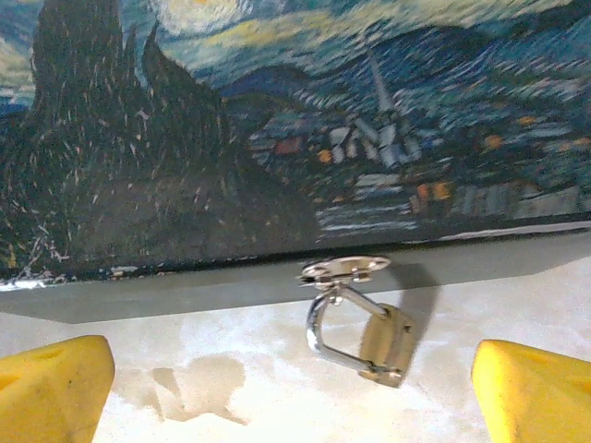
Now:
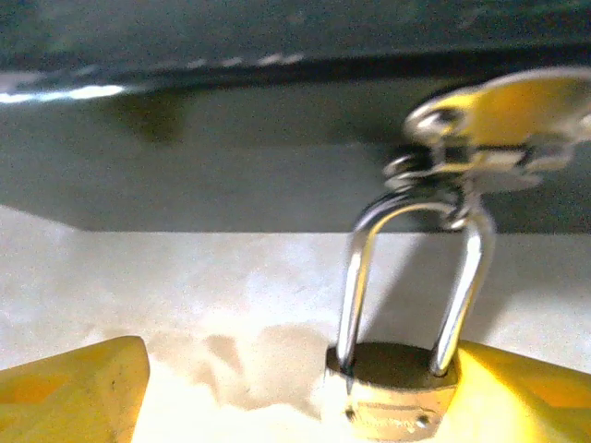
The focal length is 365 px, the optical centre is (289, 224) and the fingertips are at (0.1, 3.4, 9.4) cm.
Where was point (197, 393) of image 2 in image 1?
[144, 414]
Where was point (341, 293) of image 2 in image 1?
[249, 329]
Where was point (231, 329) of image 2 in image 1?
[170, 362]
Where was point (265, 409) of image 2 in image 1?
[196, 418]
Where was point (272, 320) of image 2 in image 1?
[200, 353]
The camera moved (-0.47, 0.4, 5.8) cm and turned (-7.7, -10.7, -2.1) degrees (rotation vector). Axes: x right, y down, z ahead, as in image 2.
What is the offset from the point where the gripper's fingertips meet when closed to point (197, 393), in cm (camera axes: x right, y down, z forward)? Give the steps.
Same point in image 1: (144, 414)
Lens distortion: small
With the camera's turn undone = (144, 414) rotated by (7.7, 10.7, 2.1) degrees = (219, 344)
Disparity in y = 344 - 393 = -49 px
Pixels from centre = 344 - 224 = 120 px
Depth = (focal length * move down - pixels from centre * move ahead) / disparity = (365 * 0.4 - 120 * 5.8) / (-49) = (146 - 696) / (-49) = -550 / (-49) = 11.2 cm
Right of the camera = (x - centre x) * depth / focal length = (197 - 289) * 11.2 / 365 = -2.8 cm
Down from the camera = (y - centre y) * depth / focal length = (393 - 224) * 11.2 / 365 = 5.2 cm
From the fingertips = (right, down, depth) - fingertips = (-2.8, 5.2, 11.2) - (0.1, 3.4, 9.4) = (-2.9, 1.8, 1.8) cm
Is that point where the fingertips would close? no
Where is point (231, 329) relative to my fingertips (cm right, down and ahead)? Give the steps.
Same point in image 1: (170, 362)
Lens distortion: small
With the camera's turn undone = (170, 362) rotated by (7.7, 10.7, 2.1) degrees = (241, 301)
Disparity in y = 301 - 329 = -28 px
Pixels from centre = 301 - 224 = 77 px
Depth = (focal length * move down - pixels from centre * move ahead) / disparity = (365 * 0.4 - 77 * 5.8) / (-28) = (146 - 446.6) / (-28) = -300.6 / (-28) = 10.7 cm
Right of the camera = (x - centre x) * depth / focal length = (231 - 289) * 10.7 / 365 = -1.7 cm
Down from the camera = (y - centre y) * depth / focal length = (329 - 224) * 10.7 / 365 = 3.1 cm
From the fingertips = (right, down, depth) - fingertips = (-1.7, 3.1, 10.7) - (0.1, 3.4, 9.4) = (-1.8, -0.3, 1.3) cm
Is that point where the fingertips would close? maybe
